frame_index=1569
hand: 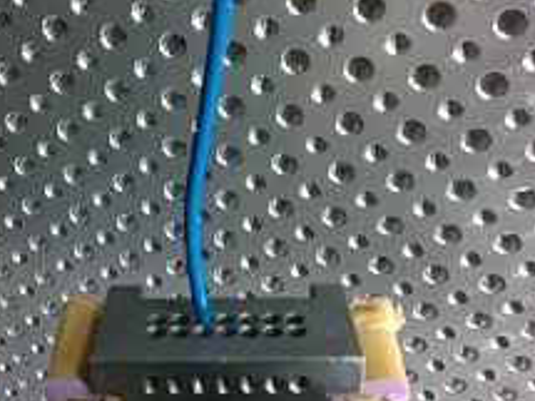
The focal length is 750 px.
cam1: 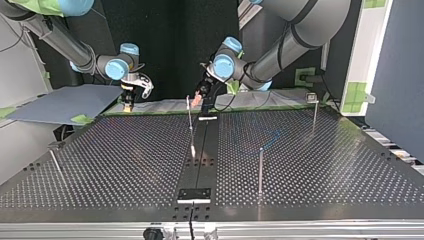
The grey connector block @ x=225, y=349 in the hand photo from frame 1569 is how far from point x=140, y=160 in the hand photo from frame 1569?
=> 171 mm
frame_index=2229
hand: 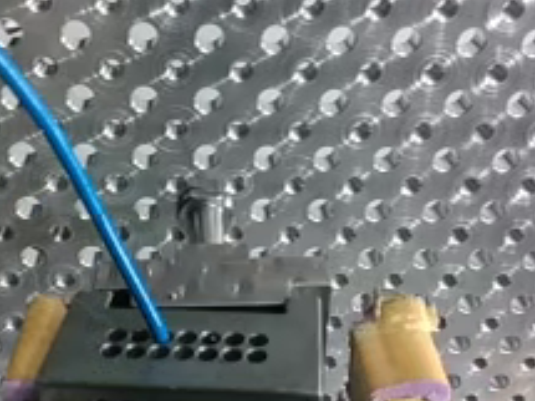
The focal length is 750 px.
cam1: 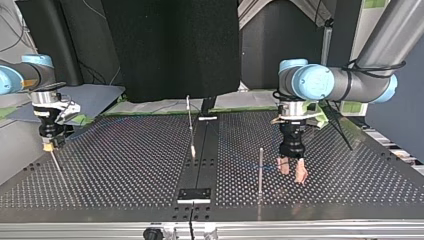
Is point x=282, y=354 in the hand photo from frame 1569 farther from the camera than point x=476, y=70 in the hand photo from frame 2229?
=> no
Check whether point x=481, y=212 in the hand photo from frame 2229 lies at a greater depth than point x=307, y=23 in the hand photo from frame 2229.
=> yes
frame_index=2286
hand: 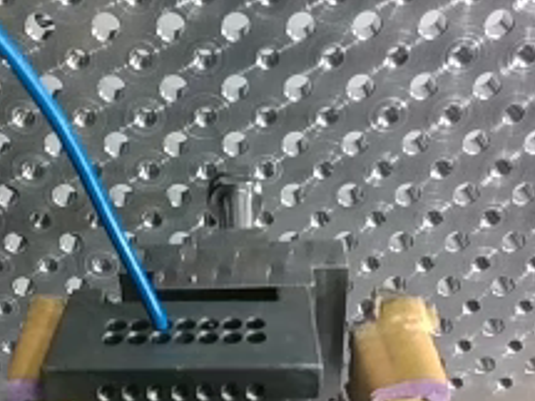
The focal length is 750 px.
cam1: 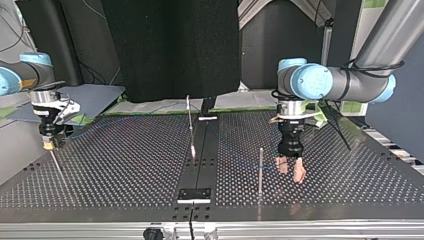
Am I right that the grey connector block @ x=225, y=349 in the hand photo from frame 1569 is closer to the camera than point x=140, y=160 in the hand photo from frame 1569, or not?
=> yes
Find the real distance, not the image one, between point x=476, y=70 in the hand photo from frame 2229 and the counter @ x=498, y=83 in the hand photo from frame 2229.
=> 9 mm
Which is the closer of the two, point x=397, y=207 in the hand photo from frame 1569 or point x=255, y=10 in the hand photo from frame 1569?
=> point x=255, y=10 in the hand photo from frame 1569
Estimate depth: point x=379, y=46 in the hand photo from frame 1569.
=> 232 mm
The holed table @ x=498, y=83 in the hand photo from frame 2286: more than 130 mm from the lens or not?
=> yes
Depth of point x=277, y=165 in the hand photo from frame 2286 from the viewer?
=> 255 mm
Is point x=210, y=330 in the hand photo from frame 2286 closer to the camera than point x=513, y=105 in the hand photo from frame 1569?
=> yes
